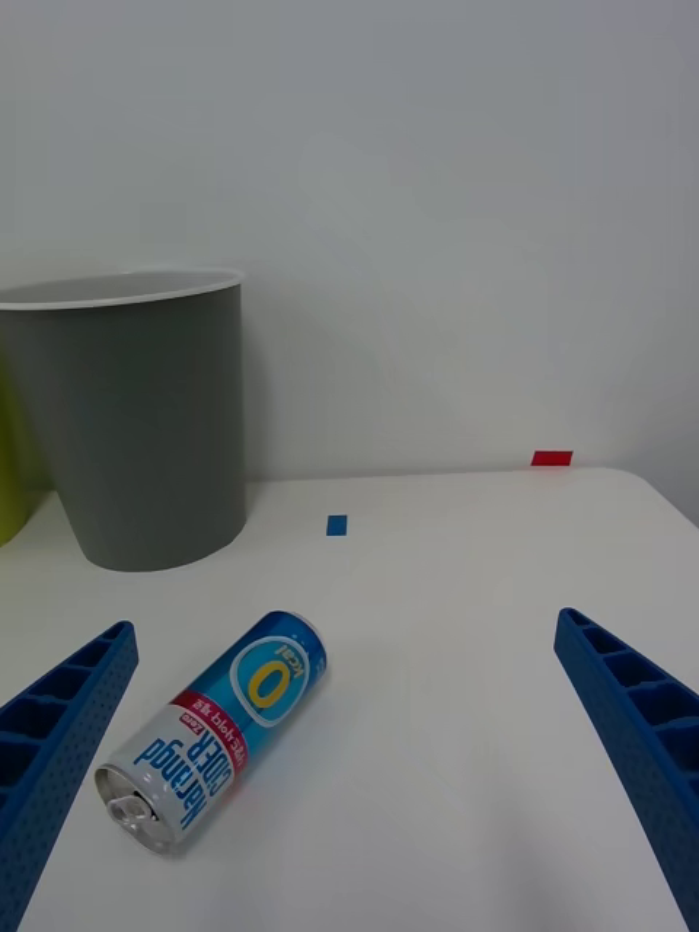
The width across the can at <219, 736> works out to 5.5 cm.
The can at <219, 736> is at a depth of 28.5 cm.
